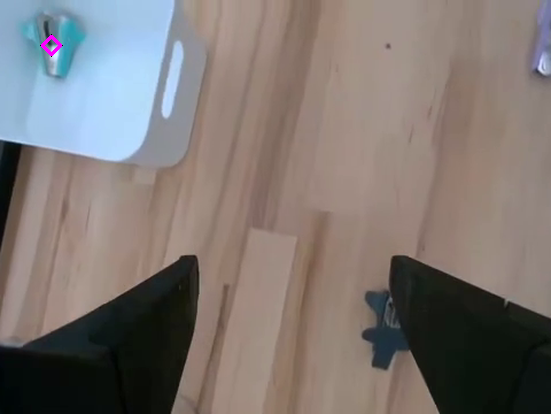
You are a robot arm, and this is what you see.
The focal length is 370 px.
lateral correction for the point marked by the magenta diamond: left
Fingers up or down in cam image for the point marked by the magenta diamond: up
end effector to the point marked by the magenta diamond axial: 28.5 centimetres
